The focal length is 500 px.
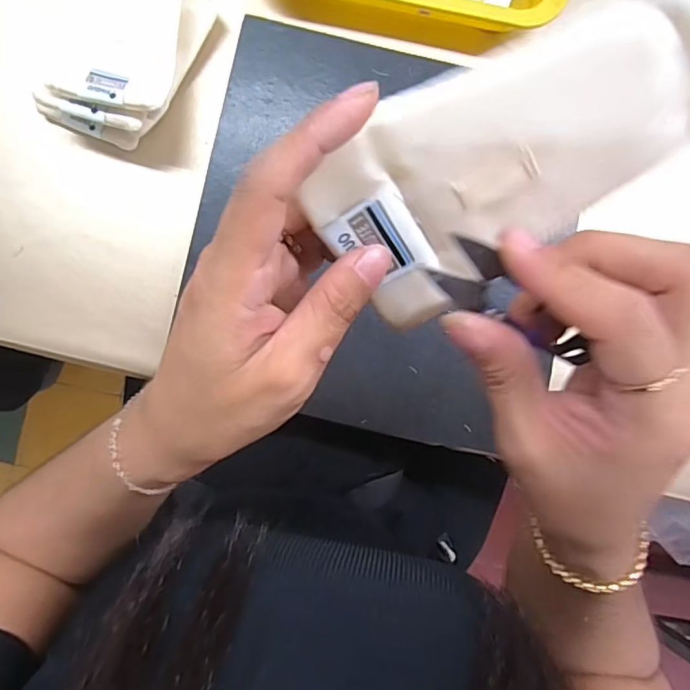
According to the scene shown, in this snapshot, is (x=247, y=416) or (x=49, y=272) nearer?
(x=247, y=416)

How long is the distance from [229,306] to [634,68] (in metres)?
0.14

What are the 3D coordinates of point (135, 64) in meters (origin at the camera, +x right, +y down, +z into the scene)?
(-0.157, -0.211, 0.354)

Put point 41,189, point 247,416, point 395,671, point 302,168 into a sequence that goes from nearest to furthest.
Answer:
point 302,168 → point 247,416 → point 395,671 → point 41,189

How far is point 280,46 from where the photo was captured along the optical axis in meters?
0.39

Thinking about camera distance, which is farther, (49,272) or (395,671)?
(49,272)

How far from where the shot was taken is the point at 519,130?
0.16 m

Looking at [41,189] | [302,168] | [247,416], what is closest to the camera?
[302,168]

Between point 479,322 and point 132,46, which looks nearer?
point 479,322

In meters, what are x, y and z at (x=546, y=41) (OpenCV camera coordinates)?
(0.060, -0.091, 0.146)

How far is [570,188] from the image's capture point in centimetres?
17.7

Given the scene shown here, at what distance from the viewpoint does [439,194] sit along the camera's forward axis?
17.4 cm

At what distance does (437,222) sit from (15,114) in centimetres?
40.4

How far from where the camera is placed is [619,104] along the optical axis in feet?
0.52

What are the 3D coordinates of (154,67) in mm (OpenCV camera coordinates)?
(-142, -208, 355)

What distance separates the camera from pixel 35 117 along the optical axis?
0.40 m

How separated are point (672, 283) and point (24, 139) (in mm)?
469

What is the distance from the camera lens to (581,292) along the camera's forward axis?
146 millimetres

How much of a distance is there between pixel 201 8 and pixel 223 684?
0.45 metres

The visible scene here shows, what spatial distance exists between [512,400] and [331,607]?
14.1 cm

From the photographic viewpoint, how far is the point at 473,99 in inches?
6.08

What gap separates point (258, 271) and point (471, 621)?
199mm

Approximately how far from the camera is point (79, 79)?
0.34m
